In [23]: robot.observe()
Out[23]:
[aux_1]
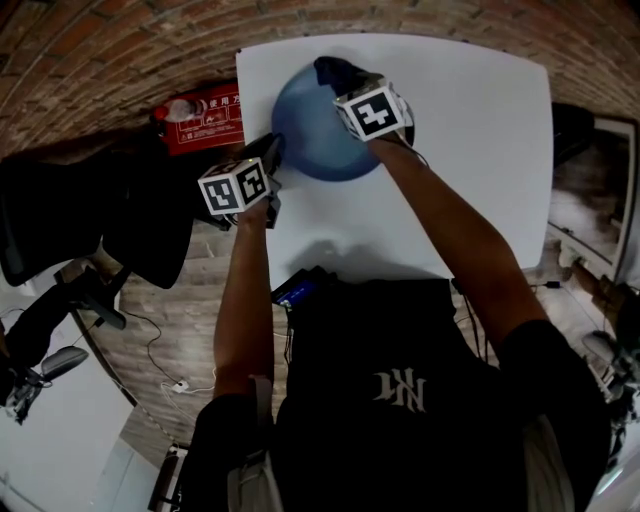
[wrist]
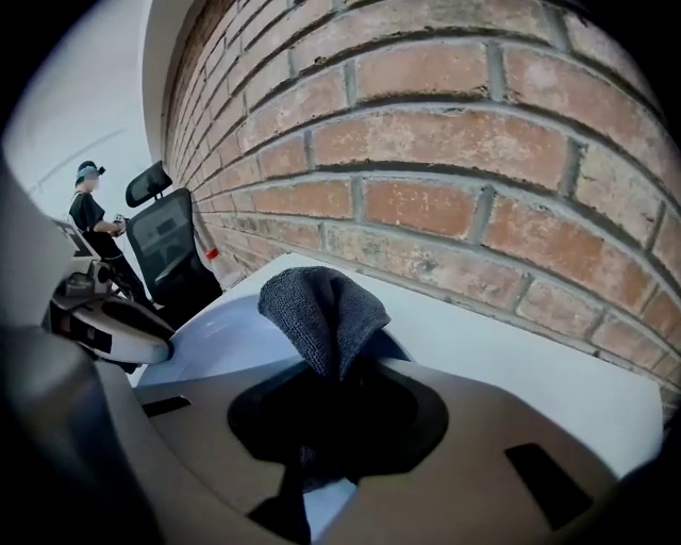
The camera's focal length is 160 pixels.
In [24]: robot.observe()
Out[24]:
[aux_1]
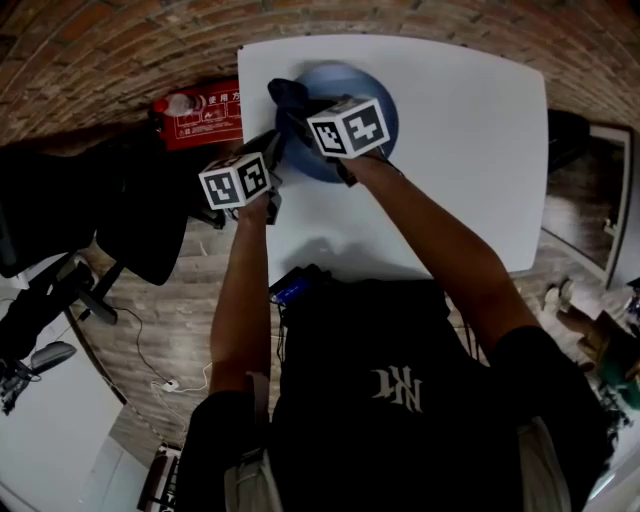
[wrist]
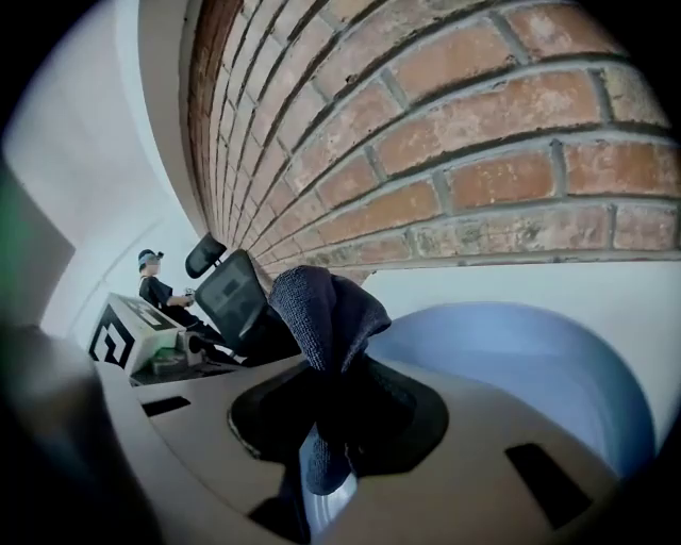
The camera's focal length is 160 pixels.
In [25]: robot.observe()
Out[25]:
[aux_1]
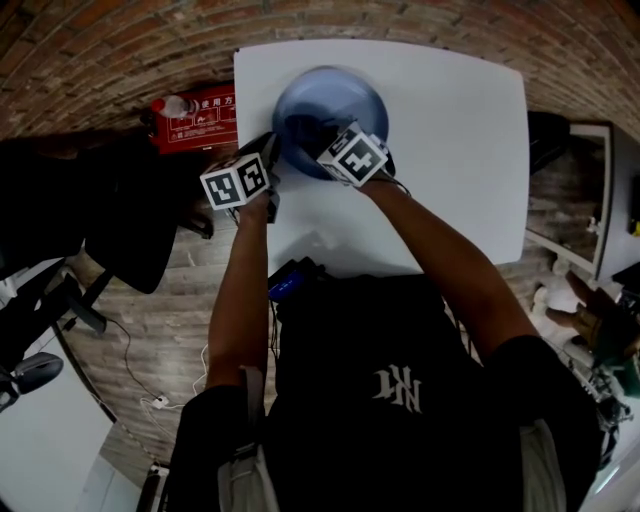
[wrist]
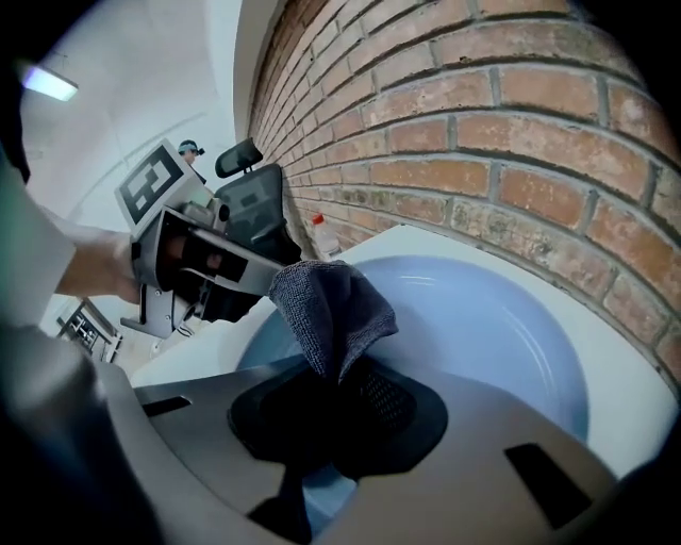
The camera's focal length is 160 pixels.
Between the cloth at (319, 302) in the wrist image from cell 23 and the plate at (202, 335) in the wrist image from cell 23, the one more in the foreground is the cloth.
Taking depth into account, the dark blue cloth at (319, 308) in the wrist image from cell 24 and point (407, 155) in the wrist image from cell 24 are 174 mm apart.
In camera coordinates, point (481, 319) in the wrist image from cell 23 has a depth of 139 mm.
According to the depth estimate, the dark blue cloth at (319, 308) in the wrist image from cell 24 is 92 mm from the camera.
